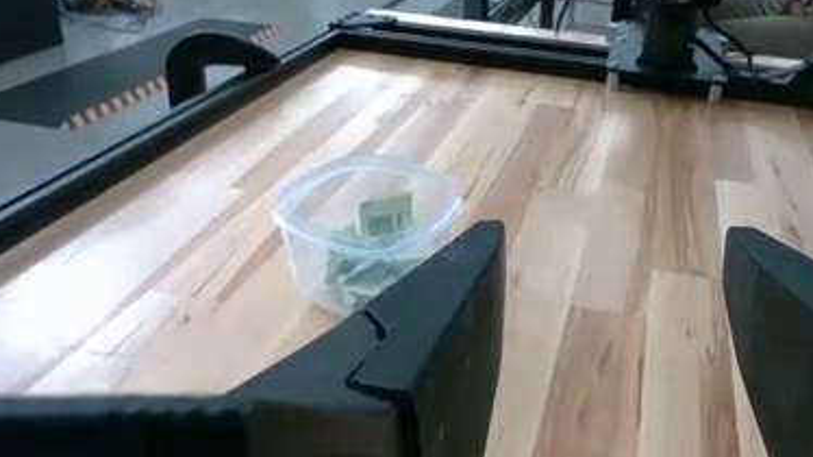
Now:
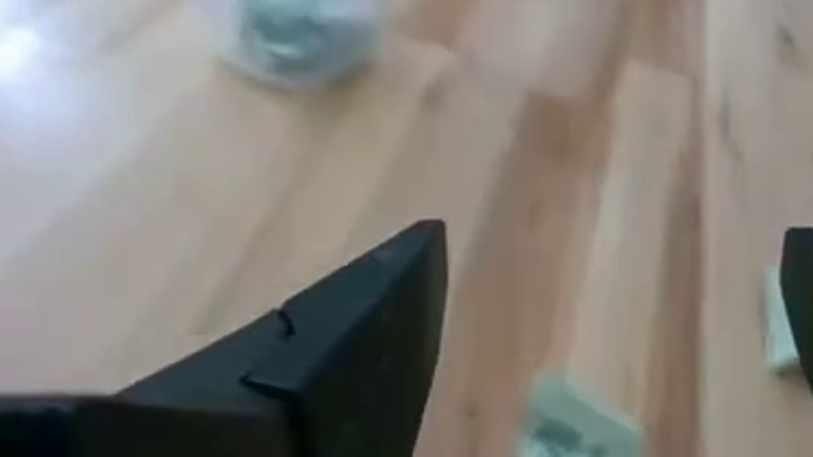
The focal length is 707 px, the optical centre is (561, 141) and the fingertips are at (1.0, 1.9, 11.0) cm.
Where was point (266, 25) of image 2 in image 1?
[348, 270]
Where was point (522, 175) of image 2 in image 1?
[570, 384]
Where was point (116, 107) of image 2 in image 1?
[229, 352]
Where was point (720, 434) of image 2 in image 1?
out of view
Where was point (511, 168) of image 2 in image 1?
[560, 379]
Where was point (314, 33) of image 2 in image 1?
[387, 274]
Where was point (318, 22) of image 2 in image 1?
[390, 265]
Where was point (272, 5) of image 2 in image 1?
[355, 255]
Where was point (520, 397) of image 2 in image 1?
out of view
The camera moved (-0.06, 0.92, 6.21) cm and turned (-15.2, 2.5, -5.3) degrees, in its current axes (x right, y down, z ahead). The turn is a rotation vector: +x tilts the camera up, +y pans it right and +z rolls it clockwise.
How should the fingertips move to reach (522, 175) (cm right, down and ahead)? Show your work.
Same point in image 1: (570, 384)
Lens distortion: small, but the parallax is too slight for a reliable depth
Depth ~ 29.2 cm
Right of the camera = (x - centre x) * depth / focal length = (522 - 561) * 29.2 / 707 = -1.6 cm
Down from the camera = (y - centre y) * depth / focal length = (175 - 141) * 29.2 / 707 = 1.4 cm
Offset = (right, down, depth) - fingertips = (-1.6, 1.4, 29.2) - (1.0, 1.9, 11.0) = (-2.6, -0.5, 18.2) cm
Between the fingers? no
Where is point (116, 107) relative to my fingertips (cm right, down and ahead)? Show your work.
Same point in image 1: (229, 352)
Lens distortion: small
With the camera's turn undone = (229, 352) rotated by (15.2, -2.5, 5.3) degrees = (194, 129)
Disparity in x = 194 - 116 = 78 px
Pixels from centre = 194 - 561 = -367 px
Depth = (focal length * move right - pixels from centre * move ahead) / disparity = (707 * (-0.06) - (-367) * 6.21) / 78 = (-42.42 - (-2279.07)) / 78 = 2236.65 / 78 = 28.7 cm
Right of the camera ~ -18.3 cm
Down from the camera ~ -1.4 cm
Offset = (right, down, depth) - fingertips = (-18.3, -1.4, 28.7) - (1.0, 1.9, 11.0) = (-19.3, -3.3, 17.7) cm
Between the fingers? no
